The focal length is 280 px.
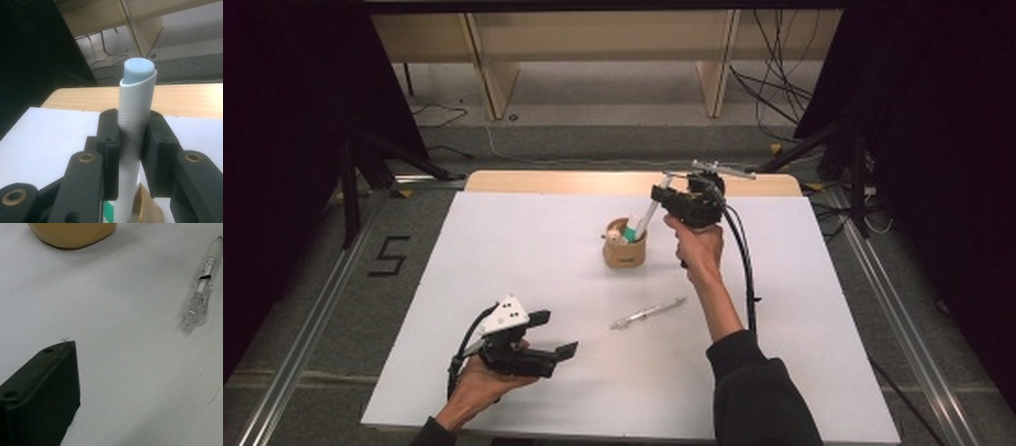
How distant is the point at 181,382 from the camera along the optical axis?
167 mm

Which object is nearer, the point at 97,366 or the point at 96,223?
the point at 97,366

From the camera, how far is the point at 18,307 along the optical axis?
207mm

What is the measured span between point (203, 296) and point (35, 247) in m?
0.153

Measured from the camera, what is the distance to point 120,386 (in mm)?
165

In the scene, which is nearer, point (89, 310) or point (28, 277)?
point (89, 310)

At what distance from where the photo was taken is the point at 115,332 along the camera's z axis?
194 millimetres

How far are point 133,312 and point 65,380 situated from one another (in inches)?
4.98

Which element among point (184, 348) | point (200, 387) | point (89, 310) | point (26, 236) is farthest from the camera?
point (26, 236)

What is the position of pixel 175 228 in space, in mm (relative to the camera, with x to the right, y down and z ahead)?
(71, -118, 301)

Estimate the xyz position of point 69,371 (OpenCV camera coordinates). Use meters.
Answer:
(-0.013, 0.012, 0.092)

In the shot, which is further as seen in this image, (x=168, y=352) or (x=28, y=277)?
(x=28, y=277)

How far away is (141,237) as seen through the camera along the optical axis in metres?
0.283

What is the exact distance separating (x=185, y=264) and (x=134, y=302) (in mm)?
77

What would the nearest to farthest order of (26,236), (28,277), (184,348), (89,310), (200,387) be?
(200,387), (184,348), (89,310), (28,277), (26,236)

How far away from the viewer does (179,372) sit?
0.172 meters

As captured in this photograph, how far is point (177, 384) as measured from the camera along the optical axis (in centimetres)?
16.6

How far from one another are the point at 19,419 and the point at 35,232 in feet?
0.739

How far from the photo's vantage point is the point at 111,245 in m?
0.269

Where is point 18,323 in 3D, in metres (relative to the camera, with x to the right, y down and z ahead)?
(-0.060, -0.008, 0.197)

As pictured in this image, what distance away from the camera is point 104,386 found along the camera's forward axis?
165mm

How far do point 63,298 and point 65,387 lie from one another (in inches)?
5.34

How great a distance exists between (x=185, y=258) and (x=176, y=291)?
0.055m
